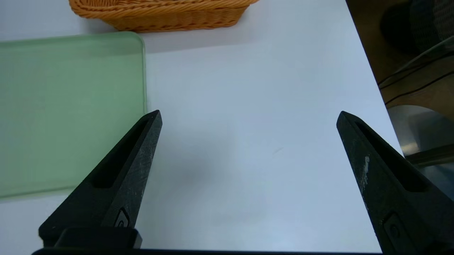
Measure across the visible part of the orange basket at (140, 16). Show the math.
True size ≈ 24.5 cm
Edge pixels: (81, 16), (240, 16)
Size in pixels = 240 − 81 = 159 px
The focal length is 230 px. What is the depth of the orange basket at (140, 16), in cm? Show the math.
Distance = focal length × true size / size in pixels = 230 × 24.5 / 159 = 35.4 cm
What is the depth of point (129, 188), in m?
0.08
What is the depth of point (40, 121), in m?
0.36
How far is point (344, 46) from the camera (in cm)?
42.6
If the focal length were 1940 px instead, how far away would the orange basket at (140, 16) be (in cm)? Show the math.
Distance = focal length × true size / size in pixels = 1940 × 24.5 / 159 = 298.9 cm
